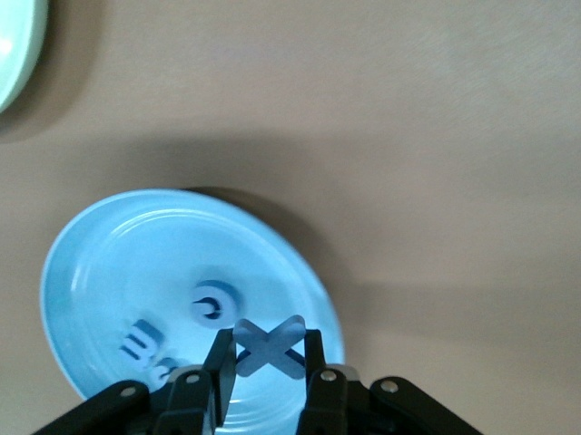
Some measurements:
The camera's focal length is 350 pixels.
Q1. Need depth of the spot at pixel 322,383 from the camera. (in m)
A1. Around 0.112 meters.

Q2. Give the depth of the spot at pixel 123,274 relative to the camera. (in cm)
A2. Around 23.4 centimeters.

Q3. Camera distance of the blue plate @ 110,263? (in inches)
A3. Around 9.1 inches.

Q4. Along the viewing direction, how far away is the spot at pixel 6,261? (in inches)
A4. Around 10.3 inches.

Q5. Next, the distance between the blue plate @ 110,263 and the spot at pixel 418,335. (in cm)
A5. Around 20.3 centimeters.

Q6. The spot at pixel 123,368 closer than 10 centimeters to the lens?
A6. No.

